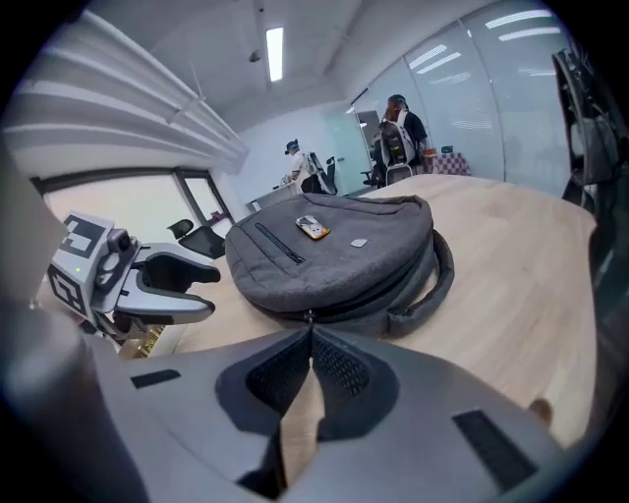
1. What's the range from the camera to the spot at pixel (318, 127)?
Measured from the camera, the spot at pixel (318, 127) is 279 cm away.
2. What's the camera depth reading for the spot at pixel (213, 201)?
Looking through the camera, the spot at pixel (213, 201) is about 219 cm away.
3. Estimate the extra distance from the camera to the spot at pixel (242, 166) compared with the spot at pixel (288, 262).
Subtracting the depth of the spot at pixel (288, 262) from that of the spot at pixel (242, 166) gives 262 cm.
4. Could you work out the distance between the spot at pixel (286, 186) and the spot at pixel (221, 307)?
The spot at pixel (286, 186) and the spot at pixel (221, 307) are 333 cm apart.
5. Is the spot at pixel (221, 307) less than 15 cm from the camera? True or false?
false
6. Give me the range from the camera to the spot at pixel (294, 129).
The spot at pixel (294, 129) has a depth from the camera of 273 cm.
7. What's the distance to the spot at pixel (286, 186) from the camera position?
The spot at pixel (286, 186) has a depth from the camera of 311 cm.
8. how far apart the spot at pixel (288, 262) and the spot at pixel (213, 201)
As the crow flies, the spot at pixel (288, 262) to the spot at pixel (213, 201) is 274 cm.
